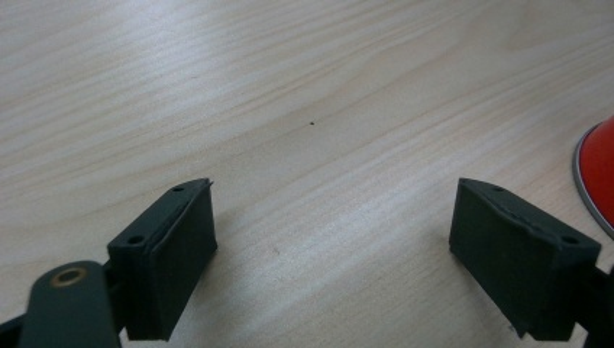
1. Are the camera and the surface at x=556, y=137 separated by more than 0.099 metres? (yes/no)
yes
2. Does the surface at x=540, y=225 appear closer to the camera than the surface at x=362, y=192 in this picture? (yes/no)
yes
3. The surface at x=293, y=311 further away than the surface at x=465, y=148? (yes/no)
no
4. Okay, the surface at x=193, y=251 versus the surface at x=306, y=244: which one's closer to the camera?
the surface at x=193, y=251
